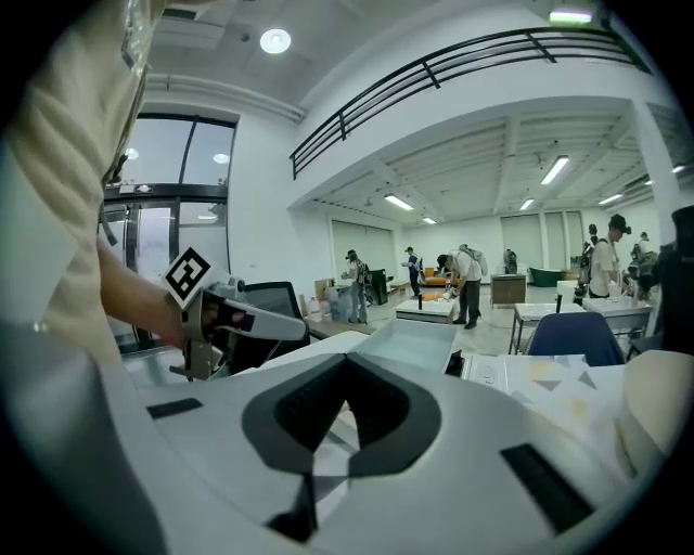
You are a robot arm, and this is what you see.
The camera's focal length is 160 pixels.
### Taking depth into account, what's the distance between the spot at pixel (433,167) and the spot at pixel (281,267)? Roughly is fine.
3.4 m

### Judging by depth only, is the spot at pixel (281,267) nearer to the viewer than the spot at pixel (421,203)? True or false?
True

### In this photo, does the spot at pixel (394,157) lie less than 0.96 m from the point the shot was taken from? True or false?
False

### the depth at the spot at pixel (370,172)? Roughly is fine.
2.6 m

